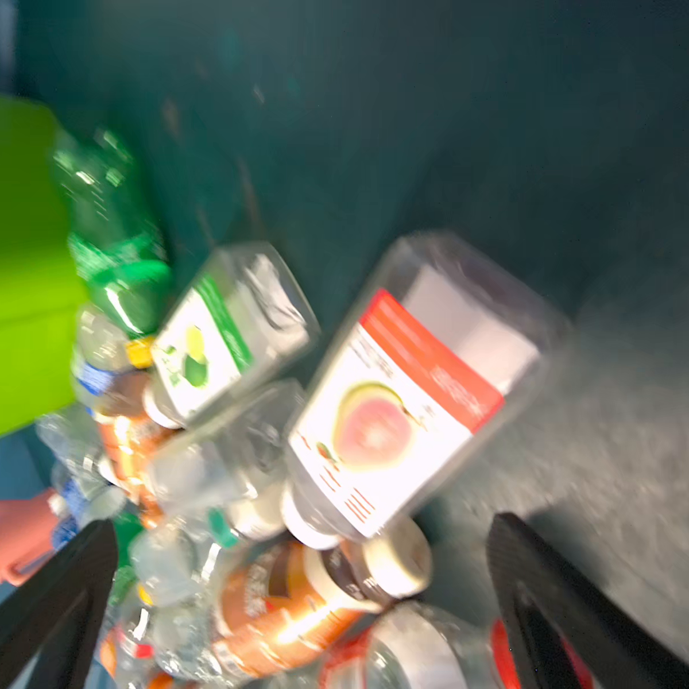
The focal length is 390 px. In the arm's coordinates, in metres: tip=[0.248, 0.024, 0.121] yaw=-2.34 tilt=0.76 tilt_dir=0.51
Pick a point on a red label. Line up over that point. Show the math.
Red label: pixel (449, 381)
Going straight down, the gripper lands at: (403, 429)
Error right in the image: about 0.015 m
Error up in the image: about 0.022 m
Image right, in the arm's axes = (cos(yaw), sin(yaw)) = (cos(-2.34), sin(-2.34)) = (-0.696, -0.718)
Image up, in the arm's axes = (-sin(yaw), cos(yaw)) = (0.718, -0.696)
Move = error right * image right + error up * image up = 0.015 * (-0.696, -0.718) + 0.022 * (0.718, -0.696) = (0.005, -0.026) m
Goal = tip + move = (0.248, 0.024) + (0.005, -0.026) = (0.253, -0.002) m
Length of the move = sqrt(0.005^2 + (-0.026)^2) = 0.026 m
Lined up already (within 0.02 m)? 0.026 >= 0.02, so no
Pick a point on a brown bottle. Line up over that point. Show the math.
Brown bottle: pixel (293, 601)
Going straight down, the gripper lands at: (403, 429)
Error right in the image: about -0.054 m
Error up in the image: about -0.118 m
Image right, in the arm's axes = (cos(yaw), sin(yaw)) = (cos(-2.34), sin(-2.34)) = (-0.696, -0.718)
Image up, in the arm's axes = (-sin(yaw), cos(yaw)) = (0.718, -0.696)
Move = error right * image right + error up * image up = -0.054 * (-0.696, -0.718) + (-0.118) * (0.718, -0.696) = (-0.047, 0.121) m
Goal = tip + move = (0.248, 0.024) + (-0.047, 0.121) = (0.201, 0.145) m
Length of the move = sqrt((-0.047)^2 + 0.121^2) = 0.130 m
Lined up already (within 0.02 m)? 0.130 >= 0.02, so no
